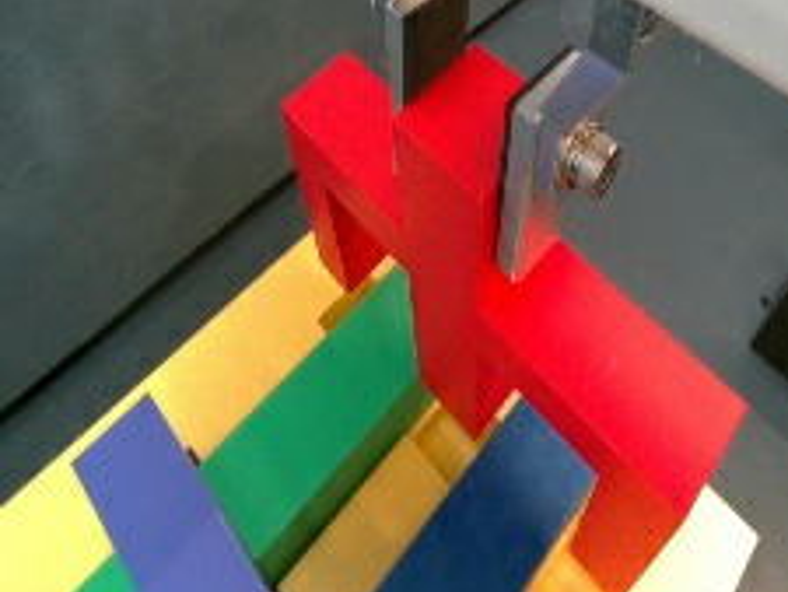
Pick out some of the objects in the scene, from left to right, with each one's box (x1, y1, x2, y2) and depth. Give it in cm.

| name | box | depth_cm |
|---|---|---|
| dark blue block | [74, 396, 217, 588] | 18.6 |
| green block | [203, 270, 431, 585] | 20.5 |

